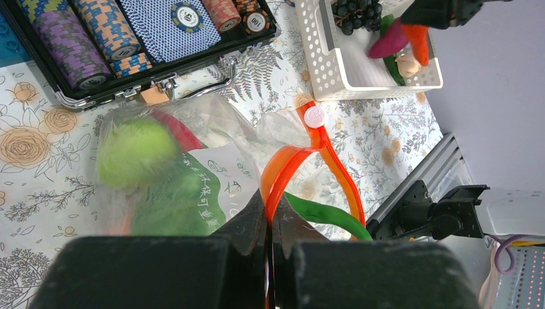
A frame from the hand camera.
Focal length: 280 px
The breadth of the lime-green ball located at 139,149 is about 0.077 metres.
Measured point to point, the lime-green ball located at 139,149 and the basket located at 331,87 are 0.296 metres apart.
In camera coordinates, the lime-green ball located at 139,149 has a depth of 0.263 metres.
